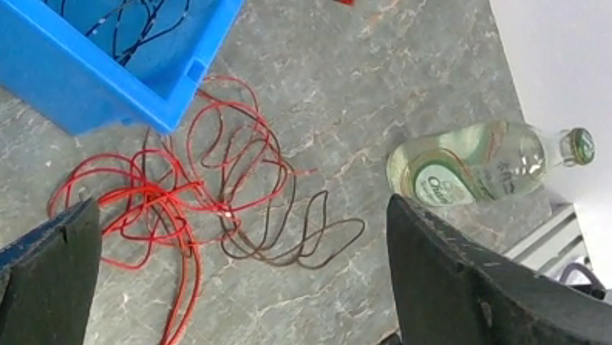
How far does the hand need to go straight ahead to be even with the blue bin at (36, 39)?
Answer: The blue bin at (36, 39): 0.132 meters.
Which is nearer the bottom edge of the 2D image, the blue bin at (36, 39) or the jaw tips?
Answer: The jaw tips are nearer the bottom of the 2D image than the blue bin at (36, 39).
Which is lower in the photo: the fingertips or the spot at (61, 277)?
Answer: The spot at (61, 277) is lower in the photo.
